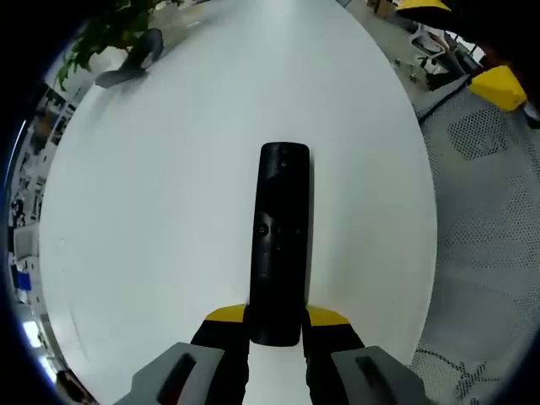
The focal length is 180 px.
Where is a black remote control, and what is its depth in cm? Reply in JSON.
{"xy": [274, 312], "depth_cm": 10.2}
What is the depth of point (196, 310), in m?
0.125
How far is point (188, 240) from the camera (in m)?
0.134
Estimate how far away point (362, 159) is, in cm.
13.8
